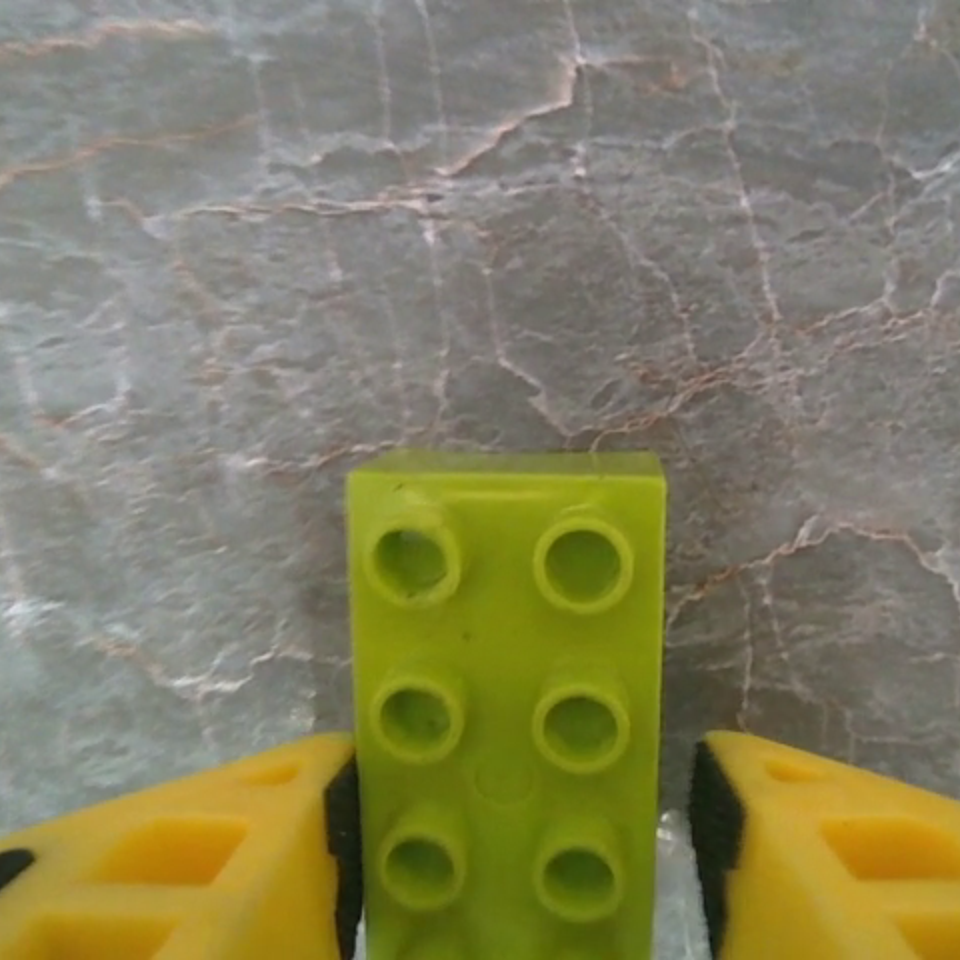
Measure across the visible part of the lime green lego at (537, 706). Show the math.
Real size ≈ 3.1 cm
Endpoints: (355, 706), (659, 706)
Size in the image = 659 - 355 = 304 px
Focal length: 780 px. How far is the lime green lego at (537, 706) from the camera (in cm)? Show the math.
Depth = focal length * real size / size in the image = 780 * 3.1 / 304 = 8.0 cm
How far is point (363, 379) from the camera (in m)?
0.095
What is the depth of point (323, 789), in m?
0.075
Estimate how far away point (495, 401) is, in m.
0.094
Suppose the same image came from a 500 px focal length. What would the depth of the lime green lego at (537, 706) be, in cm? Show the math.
Depth = focal length * real size / size in the image = 500 * 3.1 / 304 = 5.1 cm
